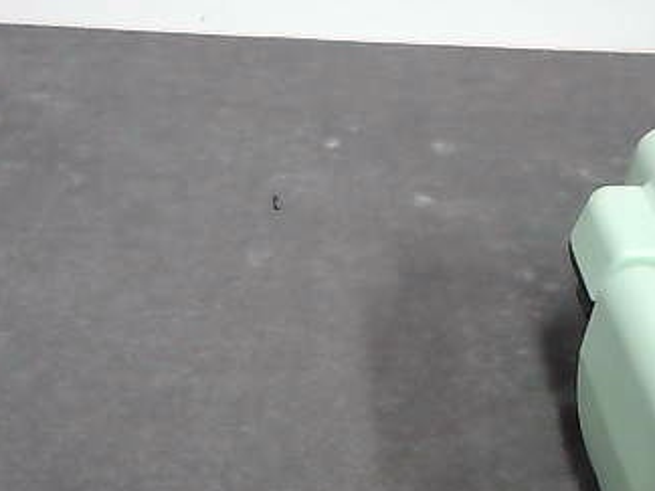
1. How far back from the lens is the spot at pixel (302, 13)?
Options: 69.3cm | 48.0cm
69.3cm
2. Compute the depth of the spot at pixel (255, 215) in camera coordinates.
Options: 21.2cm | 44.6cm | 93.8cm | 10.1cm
44.6cm
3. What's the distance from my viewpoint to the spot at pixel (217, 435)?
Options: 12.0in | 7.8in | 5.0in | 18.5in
12.0in
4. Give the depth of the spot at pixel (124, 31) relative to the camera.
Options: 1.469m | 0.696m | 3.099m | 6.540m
0.696m
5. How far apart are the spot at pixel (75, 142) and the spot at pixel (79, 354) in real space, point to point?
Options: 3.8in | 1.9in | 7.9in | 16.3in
7.9in
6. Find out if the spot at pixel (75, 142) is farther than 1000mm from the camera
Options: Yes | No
No
